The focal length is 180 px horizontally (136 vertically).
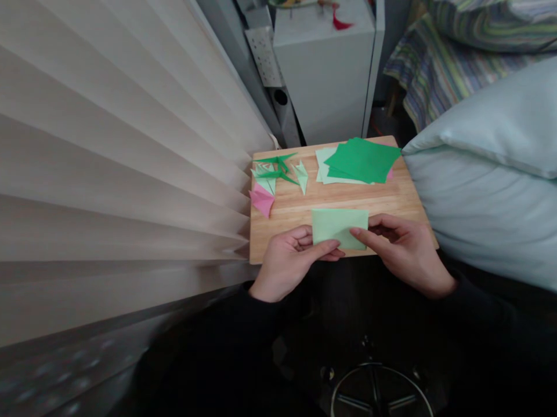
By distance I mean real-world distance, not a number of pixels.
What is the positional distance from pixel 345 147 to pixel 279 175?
0.21 metres

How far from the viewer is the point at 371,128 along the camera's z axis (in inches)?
35.47

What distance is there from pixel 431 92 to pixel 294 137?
51.2cm

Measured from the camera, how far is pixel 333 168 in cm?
46.2

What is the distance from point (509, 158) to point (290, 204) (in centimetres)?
42.5

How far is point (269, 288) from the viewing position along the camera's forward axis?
0.702 ft

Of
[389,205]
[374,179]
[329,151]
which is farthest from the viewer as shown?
[329,151]

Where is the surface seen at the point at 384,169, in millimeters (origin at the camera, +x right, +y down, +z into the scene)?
(262, -130, 414)

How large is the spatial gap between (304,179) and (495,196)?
387 millimetres

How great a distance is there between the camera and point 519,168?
22.4 centimetres

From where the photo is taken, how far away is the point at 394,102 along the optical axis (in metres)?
0.89

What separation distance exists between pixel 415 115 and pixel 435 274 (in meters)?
0.77

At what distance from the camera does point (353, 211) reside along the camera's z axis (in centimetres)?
21.0

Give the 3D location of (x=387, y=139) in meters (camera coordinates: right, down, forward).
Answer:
(0.289, -0.249, 0.446)

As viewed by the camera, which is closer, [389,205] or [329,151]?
[389,205]

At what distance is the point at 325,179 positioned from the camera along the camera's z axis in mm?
454

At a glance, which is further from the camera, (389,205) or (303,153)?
(303,153)

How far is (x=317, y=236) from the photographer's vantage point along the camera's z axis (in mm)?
242

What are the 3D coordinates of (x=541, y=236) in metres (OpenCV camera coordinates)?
(0.382, 0.055, 0.189)

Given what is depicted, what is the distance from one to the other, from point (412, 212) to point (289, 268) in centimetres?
32.1

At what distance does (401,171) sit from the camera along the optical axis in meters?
0.40

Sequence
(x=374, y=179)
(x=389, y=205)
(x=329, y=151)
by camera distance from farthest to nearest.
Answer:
1. (x=329, y=151)
2. (x=374, y=179)
3. (x=389, y=205)
